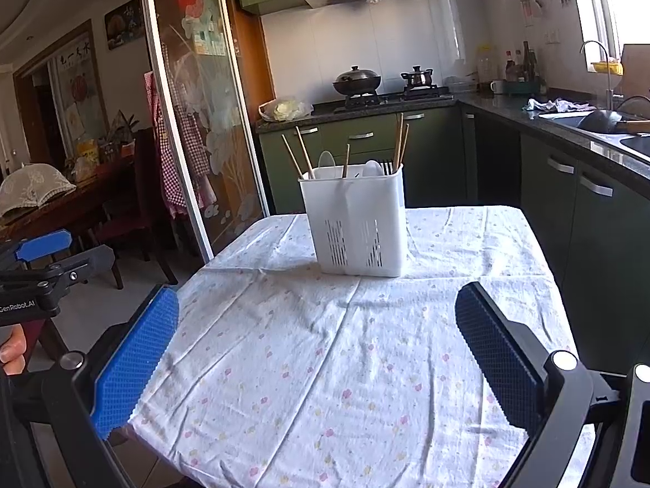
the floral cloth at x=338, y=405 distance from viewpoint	0.289 metres.
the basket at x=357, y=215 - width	0.141 metres.
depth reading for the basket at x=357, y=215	0.470 metres.
